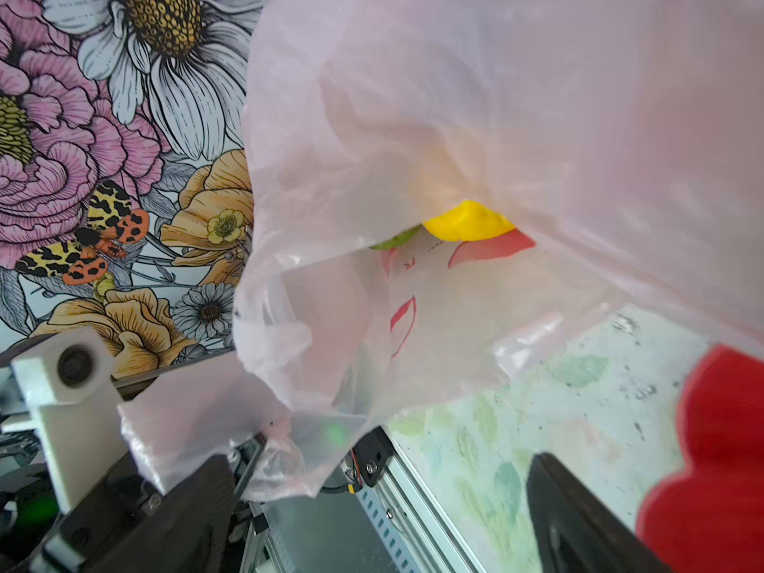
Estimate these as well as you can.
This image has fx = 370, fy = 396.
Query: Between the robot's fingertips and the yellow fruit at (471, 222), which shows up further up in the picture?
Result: The yellow fruit at (471, 222)
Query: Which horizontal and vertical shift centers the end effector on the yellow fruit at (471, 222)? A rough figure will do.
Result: Right: 2 inches; up: 1 inch
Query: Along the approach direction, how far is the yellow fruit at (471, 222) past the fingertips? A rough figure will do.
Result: 5 inches
